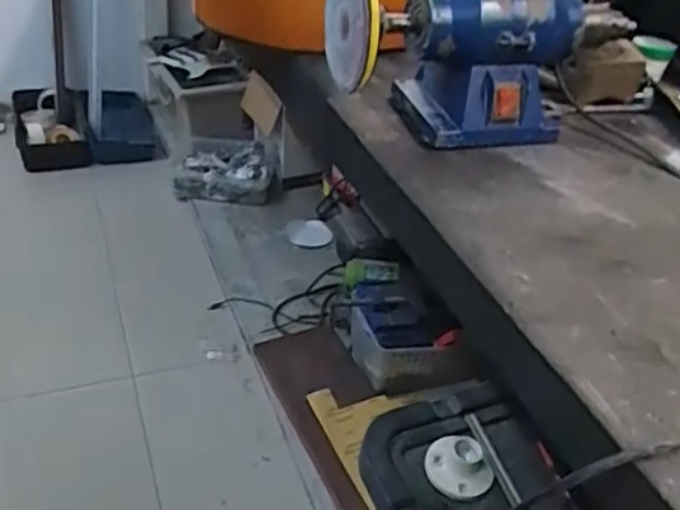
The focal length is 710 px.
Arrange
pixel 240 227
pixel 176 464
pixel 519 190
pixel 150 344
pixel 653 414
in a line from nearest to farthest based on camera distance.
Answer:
1. pixel 653 414
2. pixel 519 190
3. pixel 176 464
4. pixel 150 344
5. pixel 240 227

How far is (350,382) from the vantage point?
1.402m

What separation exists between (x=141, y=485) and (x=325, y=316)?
528 mm

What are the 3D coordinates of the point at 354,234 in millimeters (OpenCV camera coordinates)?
(35, -50, 1699)

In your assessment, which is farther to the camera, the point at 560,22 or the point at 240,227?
the point at 240,227

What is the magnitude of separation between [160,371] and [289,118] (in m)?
0.836

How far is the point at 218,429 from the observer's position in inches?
51.45

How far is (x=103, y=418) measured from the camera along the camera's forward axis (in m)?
1.342

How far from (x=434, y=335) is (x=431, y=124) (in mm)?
706

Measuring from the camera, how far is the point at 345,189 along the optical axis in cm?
191.9

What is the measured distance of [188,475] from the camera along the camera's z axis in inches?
48.57

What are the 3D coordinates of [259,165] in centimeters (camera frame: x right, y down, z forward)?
(-22.7, -25.2, 200.6)

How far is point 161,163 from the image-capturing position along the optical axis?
6.871ft

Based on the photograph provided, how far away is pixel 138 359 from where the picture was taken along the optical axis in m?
1.548

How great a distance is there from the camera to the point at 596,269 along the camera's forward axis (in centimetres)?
55.0

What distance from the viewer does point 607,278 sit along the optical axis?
0.545 m

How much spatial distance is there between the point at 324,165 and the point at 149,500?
102.2cm

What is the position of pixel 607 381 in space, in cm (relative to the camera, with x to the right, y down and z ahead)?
(17.0, 8.0, 45.2)

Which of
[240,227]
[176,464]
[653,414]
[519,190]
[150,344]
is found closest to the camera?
[653,414]

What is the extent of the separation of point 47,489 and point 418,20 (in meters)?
1.065

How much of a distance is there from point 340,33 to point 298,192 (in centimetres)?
132.8

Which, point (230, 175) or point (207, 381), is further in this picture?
point (230, 175)

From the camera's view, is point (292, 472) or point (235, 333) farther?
point (235, 333)
